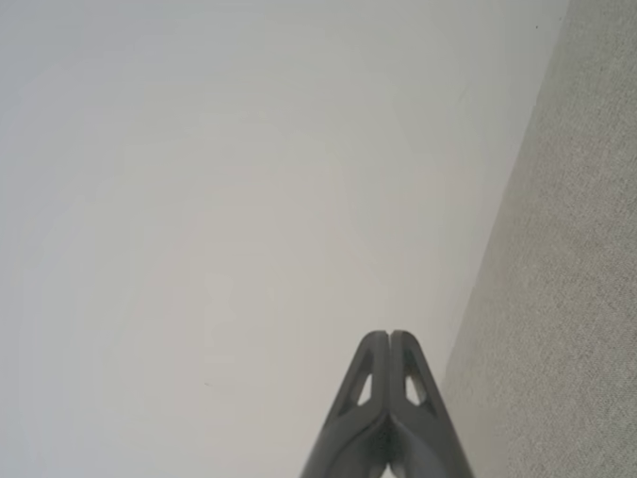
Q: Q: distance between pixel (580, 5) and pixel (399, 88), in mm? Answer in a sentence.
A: The segment joining pixel (580, 5) and pixel (399, 88) has a length of 247mm.
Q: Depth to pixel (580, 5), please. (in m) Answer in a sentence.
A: The estimated depth of pixel (580, 5) from the camera is 0.289m.
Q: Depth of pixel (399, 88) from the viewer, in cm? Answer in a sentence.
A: Pixel (399, 88) is at a depth of 52.2cm.
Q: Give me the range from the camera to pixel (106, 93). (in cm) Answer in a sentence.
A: Pixel (106, 93) appears at a camera distance of 52.2cm.
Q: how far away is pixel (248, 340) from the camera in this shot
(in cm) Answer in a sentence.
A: The distance from the camera to pixel (248, 340) is 64.1cm.
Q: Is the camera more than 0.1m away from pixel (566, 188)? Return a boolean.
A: true
